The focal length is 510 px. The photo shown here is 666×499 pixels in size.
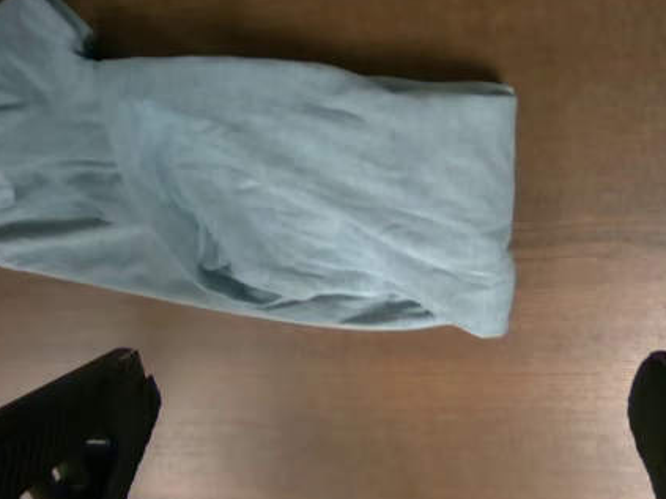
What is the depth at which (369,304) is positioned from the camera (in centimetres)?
32.0

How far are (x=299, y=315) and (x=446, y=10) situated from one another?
19.9 cm

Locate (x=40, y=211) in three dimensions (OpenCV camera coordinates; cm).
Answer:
(-20.1, -2.6, 37.7)

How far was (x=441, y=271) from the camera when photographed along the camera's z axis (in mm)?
277

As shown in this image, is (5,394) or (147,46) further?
(5,394)

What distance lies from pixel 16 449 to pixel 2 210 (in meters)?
0.373

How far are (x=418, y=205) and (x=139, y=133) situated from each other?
6.03 inches

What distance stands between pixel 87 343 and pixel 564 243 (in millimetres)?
344

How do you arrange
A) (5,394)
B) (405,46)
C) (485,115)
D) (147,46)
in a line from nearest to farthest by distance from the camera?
(485,115), (405,46), (147,46), (5,394)

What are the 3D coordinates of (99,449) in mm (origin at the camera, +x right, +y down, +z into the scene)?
(-37, 32, 87)

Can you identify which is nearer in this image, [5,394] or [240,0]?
[240,0]

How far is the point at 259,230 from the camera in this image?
0.962 feet

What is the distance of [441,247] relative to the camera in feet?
0.870

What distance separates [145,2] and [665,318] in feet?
1.177

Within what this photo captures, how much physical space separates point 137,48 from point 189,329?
0.613 feet

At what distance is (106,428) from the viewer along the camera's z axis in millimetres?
88

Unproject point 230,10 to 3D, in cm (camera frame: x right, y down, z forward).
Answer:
(-5.8, -13.9, 30.0)

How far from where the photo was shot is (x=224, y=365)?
372mm

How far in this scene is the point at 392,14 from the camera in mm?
275

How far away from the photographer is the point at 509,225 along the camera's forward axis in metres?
0.260

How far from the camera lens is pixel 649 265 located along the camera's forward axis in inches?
10.64

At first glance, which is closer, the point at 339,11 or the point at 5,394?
the point at 339,11

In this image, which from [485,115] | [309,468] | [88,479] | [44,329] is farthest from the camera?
[44,329]
